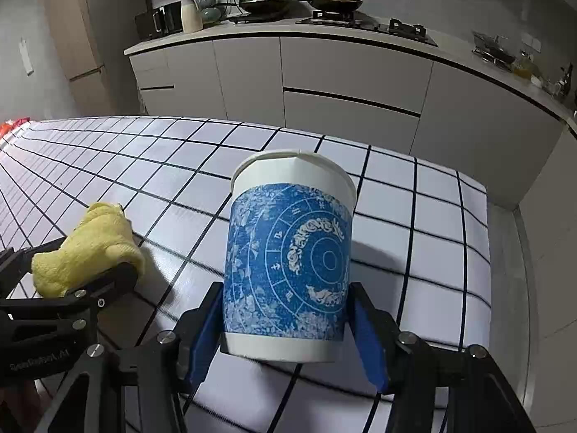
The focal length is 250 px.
the blue-patterned paper cup near [294, 200] width (real) (m): 0.052
range to the blue-patterned paper cup near [294, 200] (m): 0.099
the yellow cloth near [101, 242] depth (from camera) (m): 0.122
